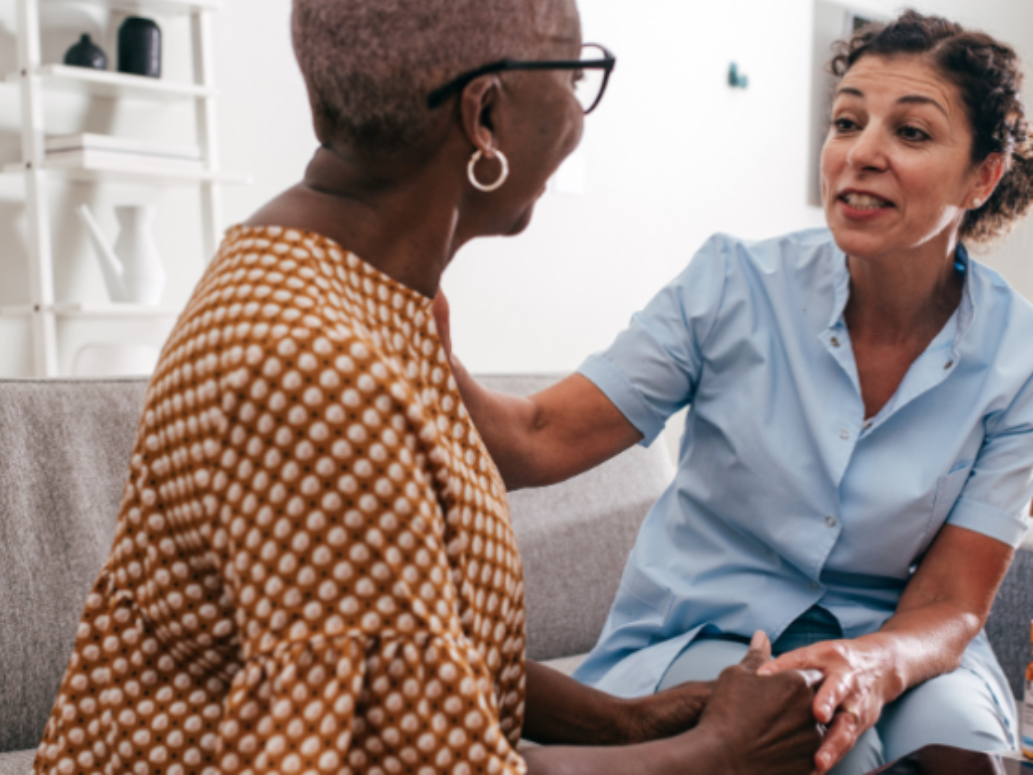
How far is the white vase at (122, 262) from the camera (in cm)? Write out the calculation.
Edges: (117, 205), (137, 304)
True span ≈ 20.5 cm
Span in the image = sqrt((137 - 117)^2 + (304 - 205)^2) = 101 px
Focal length ≈ 1110 px
Distance = focal length * true span / span in the image = 1110 * 20.5 / 101 = 225.3 cm
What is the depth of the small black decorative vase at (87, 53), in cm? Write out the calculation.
Edges: (63, 60), (107, 60)
True span ≈ 8.9 cm
Span in the image = 107 - 63 = 44 px
Distance = focal length * true span / span in the image = 1110 * 8.9 / 44 = 224.5 cm
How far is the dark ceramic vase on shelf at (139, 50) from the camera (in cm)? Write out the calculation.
Edges: (139, 16), (139, 75)
True span ≈ 12.2 cm
Span in the image = 75 - 16 = 59 px
Distance = focal length * true span / span in the image = 1110 * 12.2 / 59 = 229.5 cm
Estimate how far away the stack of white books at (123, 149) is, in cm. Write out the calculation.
Edges: (44, 143), (198, 151)
True span ≈ 30.4 cm
Span in the image = sqrt((198 - 44)^2 + (151 - 143)^2) = 154 px
Distance = focal length * true span / span in the image = 1110 * 30.4 / 154 = 219.1 cm
